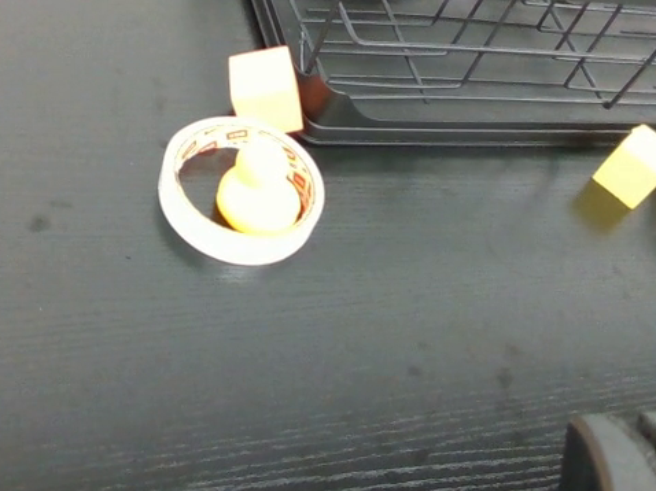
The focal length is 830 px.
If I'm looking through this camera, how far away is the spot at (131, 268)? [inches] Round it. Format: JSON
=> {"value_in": 17}
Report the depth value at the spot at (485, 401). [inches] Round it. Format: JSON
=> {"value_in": 18}
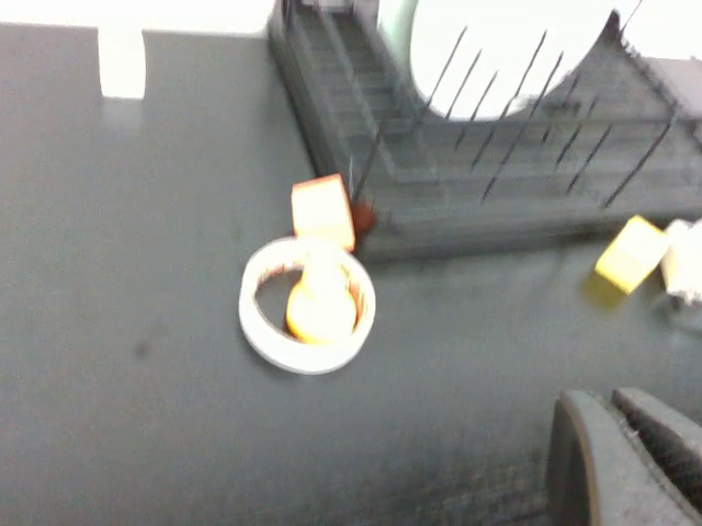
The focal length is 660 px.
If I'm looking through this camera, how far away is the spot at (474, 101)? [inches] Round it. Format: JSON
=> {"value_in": 26}
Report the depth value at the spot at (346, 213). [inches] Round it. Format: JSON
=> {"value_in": 19}
